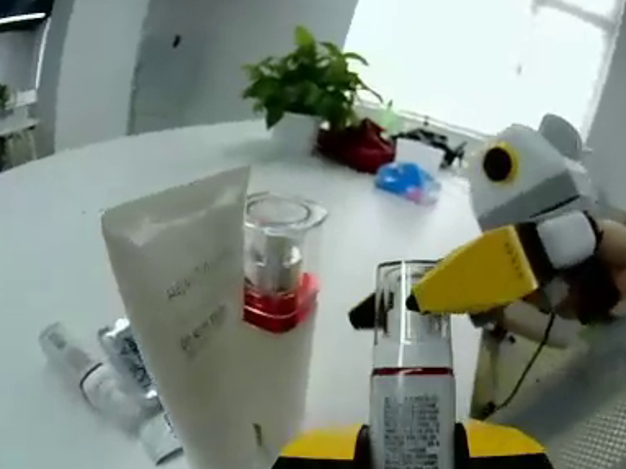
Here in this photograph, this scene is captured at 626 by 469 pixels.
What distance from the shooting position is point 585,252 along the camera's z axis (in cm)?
11.9

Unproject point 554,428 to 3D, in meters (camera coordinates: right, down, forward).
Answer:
(0.155, 0.129, 0.161)

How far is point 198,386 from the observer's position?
0.352 feet

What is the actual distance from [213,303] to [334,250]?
0.378 metres

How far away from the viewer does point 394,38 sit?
6.458 ft

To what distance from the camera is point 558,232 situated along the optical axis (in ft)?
0.387

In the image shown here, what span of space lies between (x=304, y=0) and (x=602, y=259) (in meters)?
2.579

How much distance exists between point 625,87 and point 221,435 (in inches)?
97.00

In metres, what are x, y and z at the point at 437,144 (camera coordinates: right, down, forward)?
(0.476, -0.368, 1.283)

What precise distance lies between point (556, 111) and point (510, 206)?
212.4 cm

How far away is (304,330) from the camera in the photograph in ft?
0.518

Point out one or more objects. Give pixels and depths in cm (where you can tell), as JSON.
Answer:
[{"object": "potted plant", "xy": [309, 79], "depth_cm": 89.6}, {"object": "red band", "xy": [278, 306]}, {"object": "white tube", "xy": [195, 332], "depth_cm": 10.2}, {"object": "small vial", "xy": [108, 376]}]

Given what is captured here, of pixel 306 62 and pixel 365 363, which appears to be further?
pixel 306 62

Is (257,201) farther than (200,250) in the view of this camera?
Yes

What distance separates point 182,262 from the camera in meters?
0.094

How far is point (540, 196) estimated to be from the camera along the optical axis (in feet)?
0.559

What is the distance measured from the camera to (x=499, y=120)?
184.1cm

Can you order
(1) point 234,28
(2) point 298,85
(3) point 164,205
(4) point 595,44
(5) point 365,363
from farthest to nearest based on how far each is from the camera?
1. (1) point 234,28
2. (4) point 595,44
3. (2) point 298,85
4. (5) point 365,363
5. (3) point 164,205
